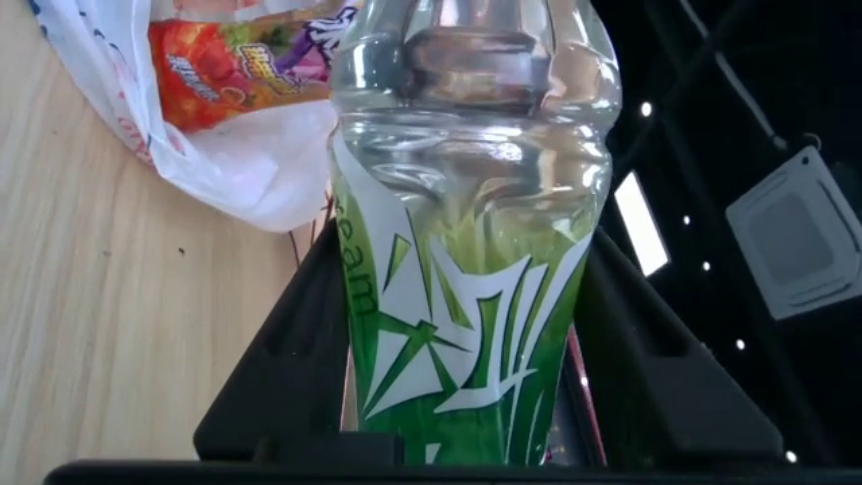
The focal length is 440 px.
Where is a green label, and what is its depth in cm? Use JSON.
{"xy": [462, 305], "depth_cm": 8.9}
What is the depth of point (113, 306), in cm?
19.5
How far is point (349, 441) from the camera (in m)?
0.065
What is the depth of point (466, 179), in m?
0.085
